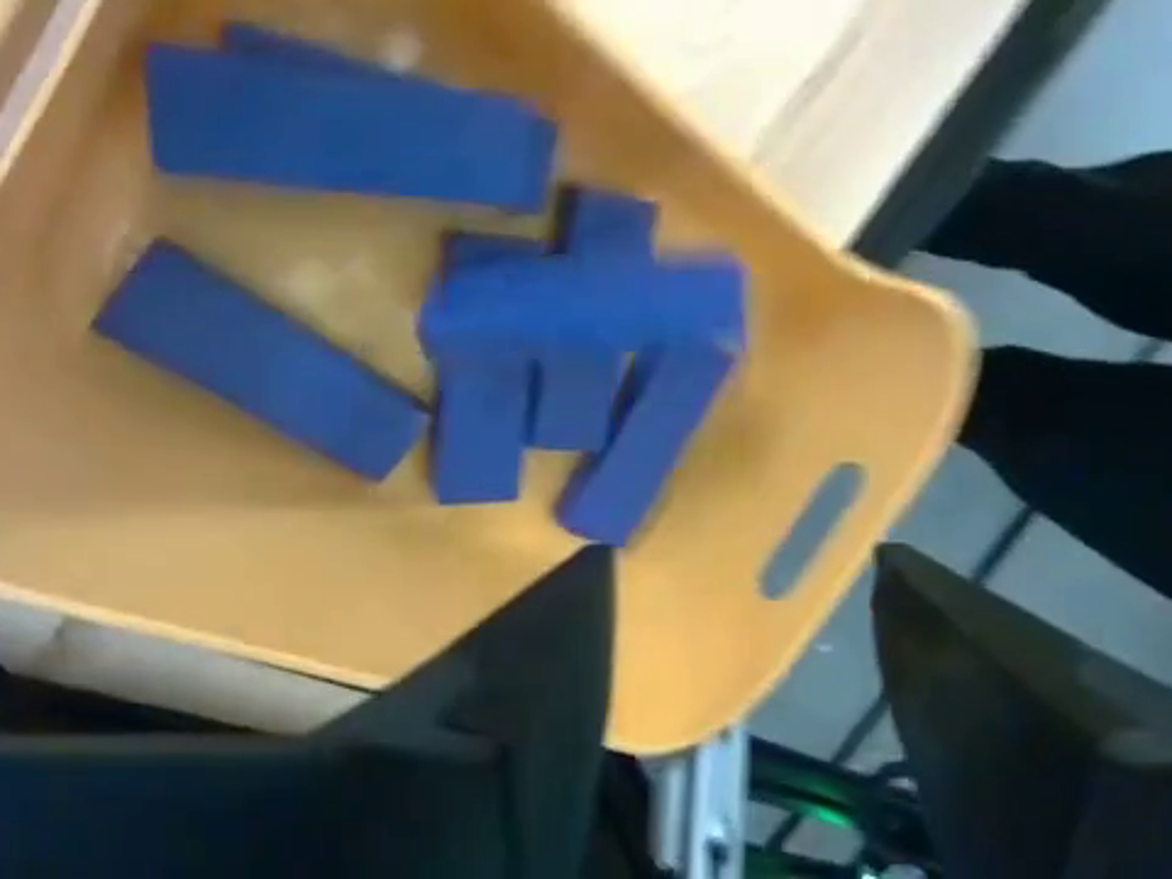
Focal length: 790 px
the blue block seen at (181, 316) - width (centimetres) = 2.5
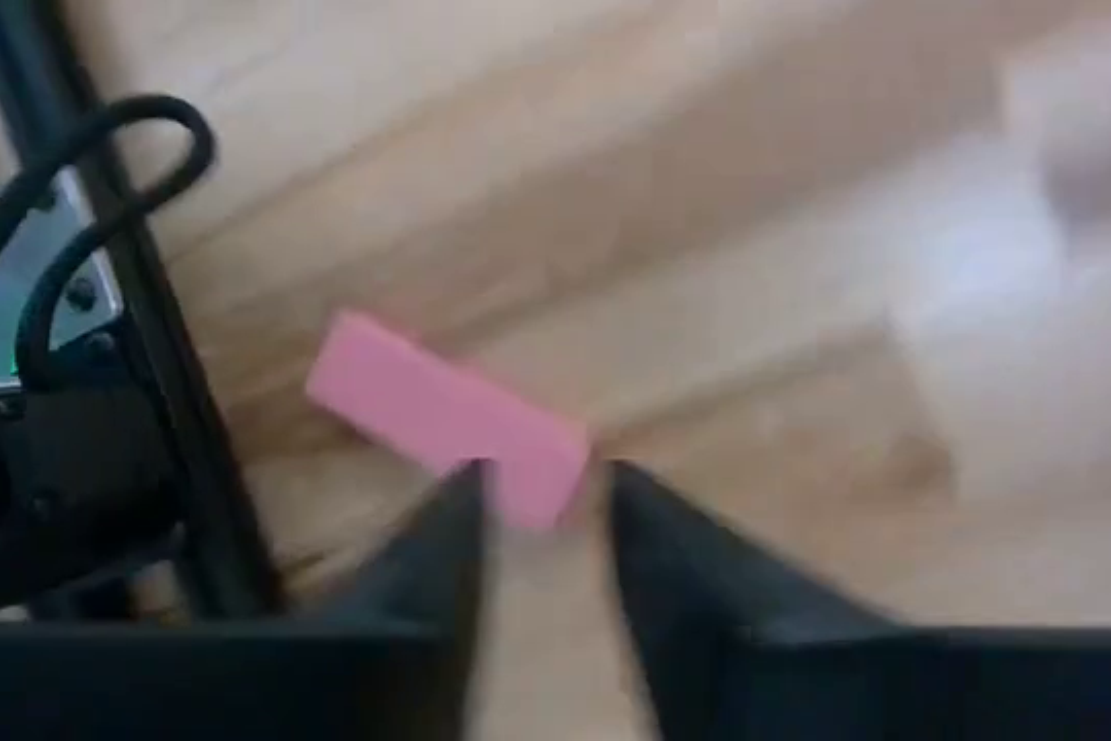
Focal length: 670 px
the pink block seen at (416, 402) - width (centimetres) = 2.8
